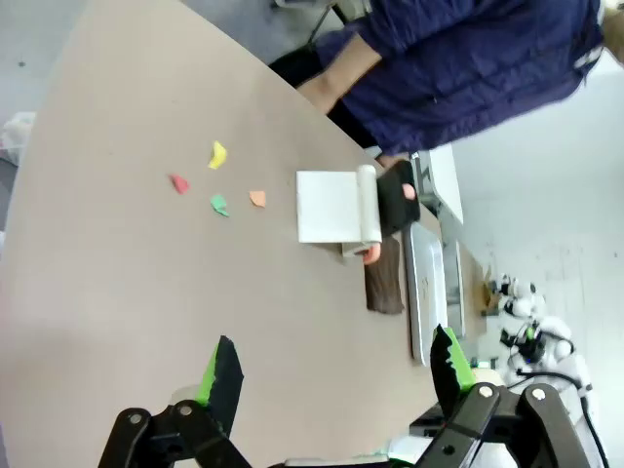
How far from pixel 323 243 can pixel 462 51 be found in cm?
46.7

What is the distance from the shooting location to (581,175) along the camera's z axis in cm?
325.0

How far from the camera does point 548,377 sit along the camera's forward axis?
0.883 meters

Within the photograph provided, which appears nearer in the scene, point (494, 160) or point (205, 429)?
point (205, 429)

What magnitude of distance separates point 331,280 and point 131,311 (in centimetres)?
31.9

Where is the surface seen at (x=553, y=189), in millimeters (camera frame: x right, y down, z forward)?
(2866, -768, 3608)

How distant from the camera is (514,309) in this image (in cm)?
200.8

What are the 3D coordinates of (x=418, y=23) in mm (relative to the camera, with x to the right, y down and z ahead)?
(181, -413, 527)

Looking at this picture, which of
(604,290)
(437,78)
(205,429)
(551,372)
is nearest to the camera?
(205,429)

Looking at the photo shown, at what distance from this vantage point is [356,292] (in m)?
0.588

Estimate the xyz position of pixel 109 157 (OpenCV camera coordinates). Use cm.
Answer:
(-17.5, -8.0, 25.3)

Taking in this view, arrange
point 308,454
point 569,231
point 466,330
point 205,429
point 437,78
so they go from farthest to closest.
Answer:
1. point 569,231
2. point 466,330
3. point 437,78
4. point 308,454
5. point 205,429

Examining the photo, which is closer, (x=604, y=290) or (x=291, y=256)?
(x=291, y=256)

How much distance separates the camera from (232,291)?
0.356m

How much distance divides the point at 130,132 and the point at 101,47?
9.3 cm

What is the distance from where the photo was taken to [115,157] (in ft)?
0.844

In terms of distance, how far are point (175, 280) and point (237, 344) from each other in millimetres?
98

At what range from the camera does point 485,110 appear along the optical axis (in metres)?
0.686

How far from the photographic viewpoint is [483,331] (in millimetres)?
2738

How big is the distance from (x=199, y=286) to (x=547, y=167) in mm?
4169

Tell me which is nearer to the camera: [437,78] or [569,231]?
[437,78]

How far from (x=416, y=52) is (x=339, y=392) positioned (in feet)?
2.094

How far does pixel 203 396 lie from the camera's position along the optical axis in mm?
102
